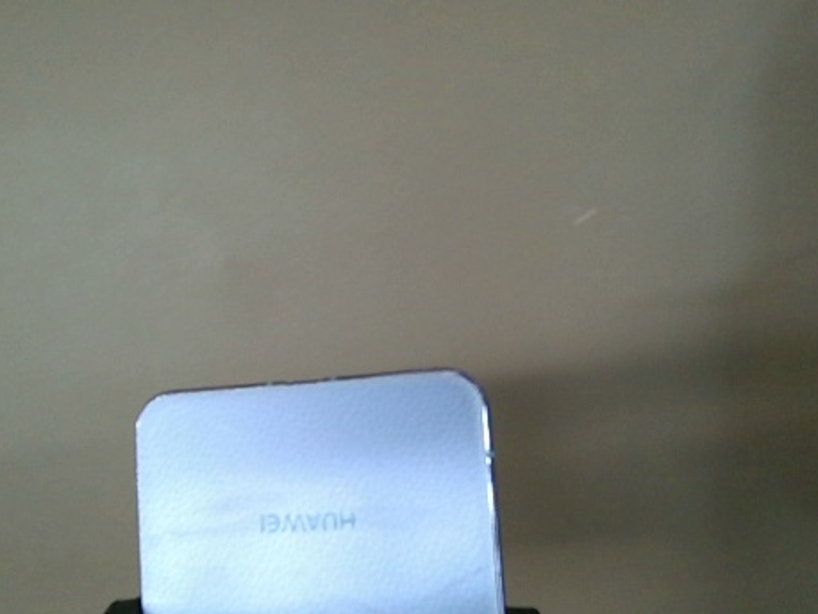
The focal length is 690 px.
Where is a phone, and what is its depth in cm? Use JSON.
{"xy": [320, 538], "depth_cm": 14.1}
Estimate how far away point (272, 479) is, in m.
0.146
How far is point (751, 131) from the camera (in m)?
0.359
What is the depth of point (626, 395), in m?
0.376
